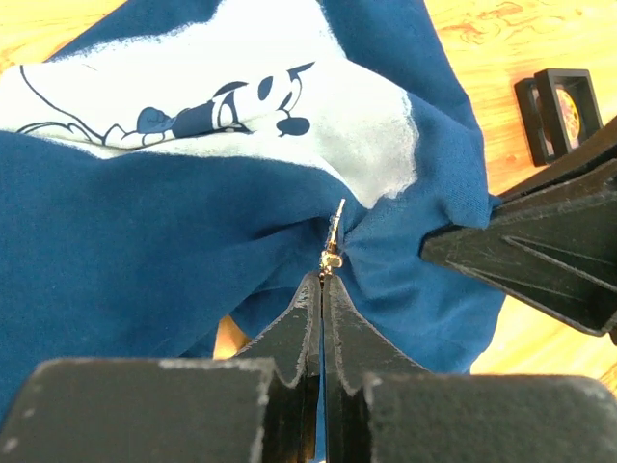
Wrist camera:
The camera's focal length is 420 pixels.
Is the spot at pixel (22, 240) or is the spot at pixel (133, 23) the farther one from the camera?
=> the spot at pixel (133, 23)
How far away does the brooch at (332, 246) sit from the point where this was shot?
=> 15.6 centimetres
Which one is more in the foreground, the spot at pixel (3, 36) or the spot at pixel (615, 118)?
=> the spot at pixel (615, 118)
